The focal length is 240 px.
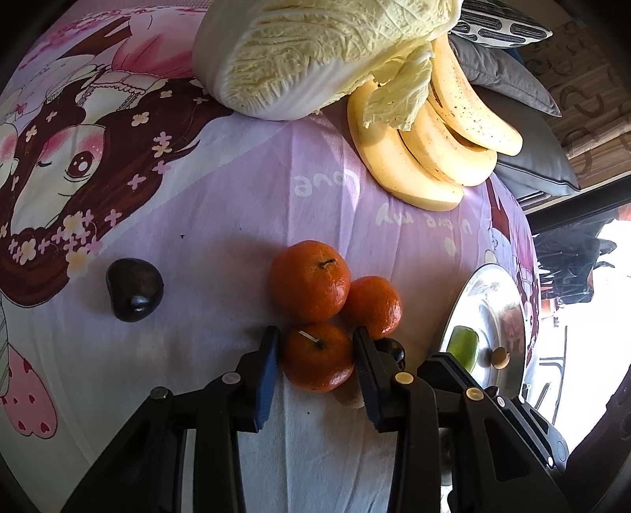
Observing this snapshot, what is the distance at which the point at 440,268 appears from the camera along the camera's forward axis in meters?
0.192

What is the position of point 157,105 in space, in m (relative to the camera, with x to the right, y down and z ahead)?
(-0.107, -0.113, 0.109)

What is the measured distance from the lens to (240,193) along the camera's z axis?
12.7cm

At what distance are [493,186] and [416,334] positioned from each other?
0.334m

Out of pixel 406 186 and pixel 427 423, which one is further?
pixel 406 186

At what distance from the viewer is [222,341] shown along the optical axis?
11.2 cm

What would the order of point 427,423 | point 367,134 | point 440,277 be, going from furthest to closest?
point 440,277, point 367,134, point 427,423

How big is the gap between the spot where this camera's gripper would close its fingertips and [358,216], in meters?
0.084

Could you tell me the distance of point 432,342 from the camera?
174 millimetres

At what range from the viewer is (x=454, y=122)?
5.29 inches

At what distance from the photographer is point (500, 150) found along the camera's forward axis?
160 millimetres

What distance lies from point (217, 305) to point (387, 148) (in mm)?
148

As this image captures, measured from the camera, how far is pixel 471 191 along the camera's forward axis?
0.850 feet

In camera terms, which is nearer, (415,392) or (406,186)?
(415,392)

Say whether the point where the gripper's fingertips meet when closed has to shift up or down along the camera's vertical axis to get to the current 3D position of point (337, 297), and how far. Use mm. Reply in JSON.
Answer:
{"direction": "up", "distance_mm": 23}

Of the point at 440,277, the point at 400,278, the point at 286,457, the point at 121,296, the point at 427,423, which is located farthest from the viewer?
the point at 440,277

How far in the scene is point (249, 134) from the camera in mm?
136

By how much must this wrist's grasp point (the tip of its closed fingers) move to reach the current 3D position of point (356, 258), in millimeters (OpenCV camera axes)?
(28, -43, 24)

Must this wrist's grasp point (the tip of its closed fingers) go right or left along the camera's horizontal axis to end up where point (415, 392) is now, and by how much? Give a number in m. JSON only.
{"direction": "right", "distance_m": 0.034}

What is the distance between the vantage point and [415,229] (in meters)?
0.188

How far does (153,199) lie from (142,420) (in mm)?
108

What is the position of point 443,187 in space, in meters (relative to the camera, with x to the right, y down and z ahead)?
(0.115, -0.075, 0.184)

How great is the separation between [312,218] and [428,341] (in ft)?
0.430

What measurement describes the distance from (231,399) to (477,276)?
19.4 cm

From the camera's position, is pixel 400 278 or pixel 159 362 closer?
pixel 159 362

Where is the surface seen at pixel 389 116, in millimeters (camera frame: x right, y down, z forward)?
(37, -76, 97)

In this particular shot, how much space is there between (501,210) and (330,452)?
0.412 m
